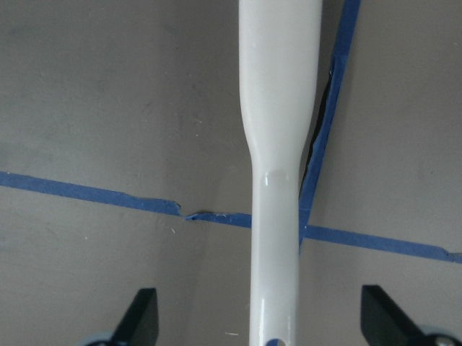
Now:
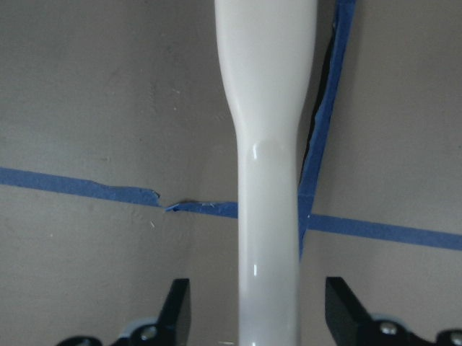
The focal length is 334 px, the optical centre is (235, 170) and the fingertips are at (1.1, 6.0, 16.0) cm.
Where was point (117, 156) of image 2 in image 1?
[146, 172]
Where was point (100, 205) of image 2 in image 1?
[130, 213]
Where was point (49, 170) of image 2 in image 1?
[88, 183]
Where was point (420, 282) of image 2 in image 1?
[398, 285]
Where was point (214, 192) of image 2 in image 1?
[227, 204]
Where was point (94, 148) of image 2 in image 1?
[128, 166]
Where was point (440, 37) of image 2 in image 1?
[416, 84]
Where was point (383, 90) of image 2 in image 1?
[369, 125]
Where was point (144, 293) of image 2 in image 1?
[163, 289]
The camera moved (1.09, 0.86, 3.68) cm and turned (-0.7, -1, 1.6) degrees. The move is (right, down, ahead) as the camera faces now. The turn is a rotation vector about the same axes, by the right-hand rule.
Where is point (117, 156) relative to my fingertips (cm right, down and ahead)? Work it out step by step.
In image 1: (146, 172)
Lens distortion: small
Without the rotation = (146, 172) rotated by (0.7, 1, -1.6) degrees = (152, 170)
Parallax in x = 152 - 117 = 35 px
Pixels from centre = 152 - 235 = -83 px
Depth = (focal length * move right - pixels from centre * move ahead) / parallax = (334 * 1.09 - (-83) * 3.68) / 35 = (364.06 - (-305.44)) / 35 = 669.5 / 35 = 19.1 cm
Right of the camera = (x - centre x) * depth / focal length = (117 - 235) * 19.1 / 334 = -6.7 cm
Down from the camera = (y - centre y) * depth / focal length = (156 - 170) * 19.1 / 334 = -0.8 cm
From the fingertips = (right, down, depth) - fingertips = (-6.7, -0.8, 19.1) - (1.1, 6.0, 16.0) = (-7.8, -6.8, 3.1) cm
If I closed now, would that point be between the fingertips? no
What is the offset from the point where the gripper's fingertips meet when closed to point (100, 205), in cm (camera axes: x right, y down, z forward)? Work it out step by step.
In image 1: (130, 213)
Lens distortion: small
Without the rotation = (130, 213) rotated by (0.7, 1, -1.6) degrees = (138, 211)
Parallax in x = 138 - 100 = 38 px
Pixels from centre = 138 - 235 = -97 px
Depth = (focal length * move right - pixels from centre * move ahead) / parallax = (334 * 1.09 - (-97) * 3.68) / 38 = (364.06 - (-356.96)) / 38 = 721.02 / 38 = 19.0 cm
Right of the camera = (x - centre x) * depth / focal length = (100 - 235) * 19.0 / 334 = -7.7 cm
Down from the camera = (y - centre y) * depth / focal length = (205 - 170) * 19.0 / 334 = 2.0 cm
From the fingertips = (right, down, depth) - fingertips = (-7.7, 2.0, 19.0) - (1.1, 6.0, 16.0) = (-8.8, -4.0, 3.0) cm
If I closed now, would that point be between the fingertips? no
